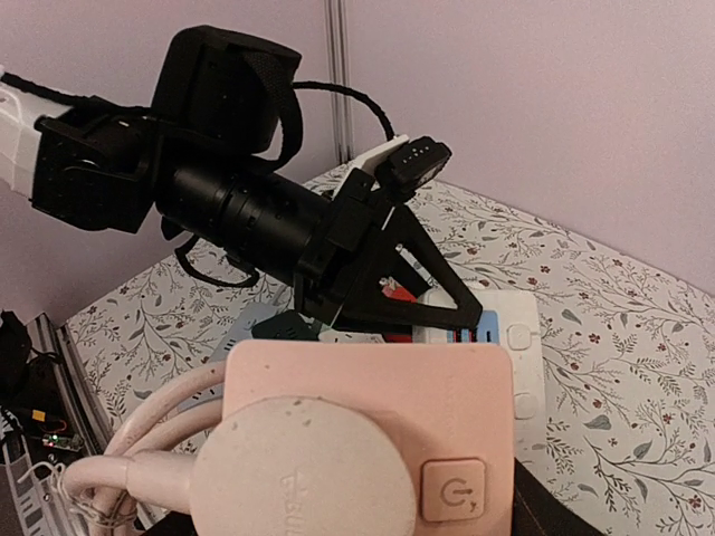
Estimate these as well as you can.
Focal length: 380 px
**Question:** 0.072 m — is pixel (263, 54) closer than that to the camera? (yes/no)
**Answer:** no

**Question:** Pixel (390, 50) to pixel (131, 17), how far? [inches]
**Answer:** 19.1 in

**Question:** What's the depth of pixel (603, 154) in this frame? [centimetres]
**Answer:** 50.4 cm

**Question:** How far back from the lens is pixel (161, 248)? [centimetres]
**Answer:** 64.2 cm

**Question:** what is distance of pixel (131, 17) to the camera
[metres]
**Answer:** 0.424 m

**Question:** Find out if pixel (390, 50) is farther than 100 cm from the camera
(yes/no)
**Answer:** no

